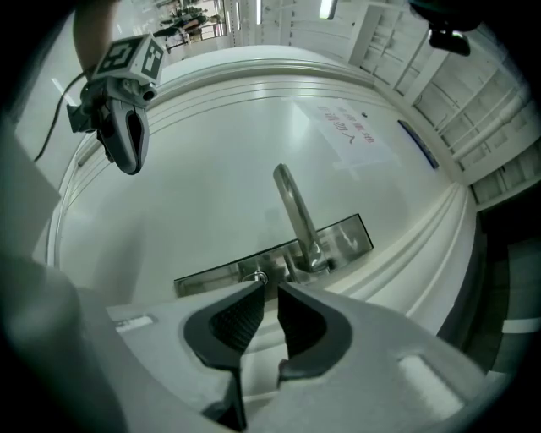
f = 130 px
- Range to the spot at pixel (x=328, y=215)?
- 19.9 centimetres
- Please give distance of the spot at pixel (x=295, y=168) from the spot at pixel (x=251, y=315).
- 22.6 centimetres
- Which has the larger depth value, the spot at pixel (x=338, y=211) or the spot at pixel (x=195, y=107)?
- the spot at pixel (x=195, y=107)
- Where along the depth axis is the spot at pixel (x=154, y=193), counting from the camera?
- 20.3 centimetres
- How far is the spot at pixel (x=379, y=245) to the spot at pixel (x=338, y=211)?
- 9.9 centimetres
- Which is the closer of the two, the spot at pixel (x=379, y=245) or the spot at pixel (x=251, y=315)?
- the spot at pixel (x=251, y=315)
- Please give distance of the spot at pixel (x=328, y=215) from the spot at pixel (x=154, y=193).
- 33.5 centimetres
